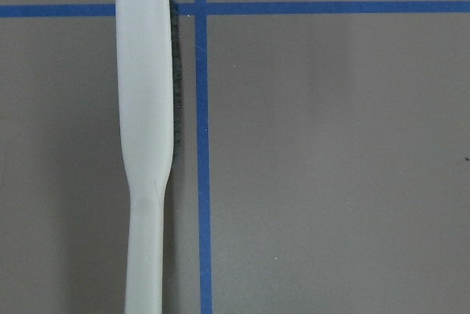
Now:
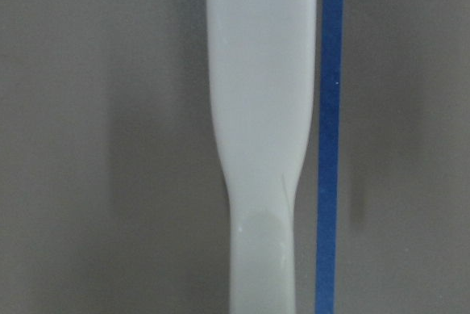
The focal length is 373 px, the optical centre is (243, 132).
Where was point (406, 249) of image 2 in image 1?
[253, 228]
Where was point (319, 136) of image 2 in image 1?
[197, 160]
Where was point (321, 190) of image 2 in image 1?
[200, 193]
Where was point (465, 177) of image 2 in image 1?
[285, 184]
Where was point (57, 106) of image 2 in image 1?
[42, 146]
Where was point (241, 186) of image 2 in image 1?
[142, 188]
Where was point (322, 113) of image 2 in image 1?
[198, 147]
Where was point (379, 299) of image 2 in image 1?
[239, 260]
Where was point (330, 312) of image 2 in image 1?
[209, 269]
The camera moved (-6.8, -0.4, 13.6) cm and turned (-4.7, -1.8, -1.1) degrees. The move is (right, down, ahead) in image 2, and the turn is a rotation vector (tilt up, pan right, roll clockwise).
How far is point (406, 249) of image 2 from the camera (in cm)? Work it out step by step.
Match in image 1: (253, 228)
Lens distortion: small
Without the rotation = (253, 228) rotated by (4.7, 1.8, 1.1) degrees = (263, 196)
Disparity in x = 263 - 406 = -143 px
Pixels from centre = 263 - 243 = 20 px
Depth = (focal length * move right - pixels from centre * move ahead) / disparity = (373 * (-6.8) - 20 * 13.6) / (-143) = (-2536.4 - 272) / (-143) = -2808.4 / (-143) = 19.6 cm
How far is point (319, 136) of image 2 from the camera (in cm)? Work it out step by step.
Match in image 1: (197, 160)
Lens distortion: small
Without the rotation = (197, 160) rotated by (4.7, 1.8, 1.1) degrees = (209, 129)
Disparity in x = 209 - 319 = -110 px
Pixels from centre = 209 - 243 = -34 px
Depth = (focal length * move right - pixels from centre * move ahead) / disparity = (373 * (-6.8) - (-34) * 13.6) / (-110) = (-2536.4 - (-462.4)) / (-110) = -2074 / (-110) = 18.9 cm
